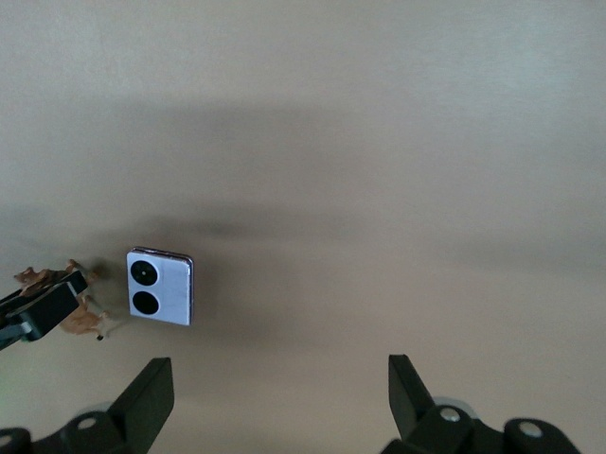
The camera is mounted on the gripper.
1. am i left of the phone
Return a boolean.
False
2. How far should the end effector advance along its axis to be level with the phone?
9.5 in
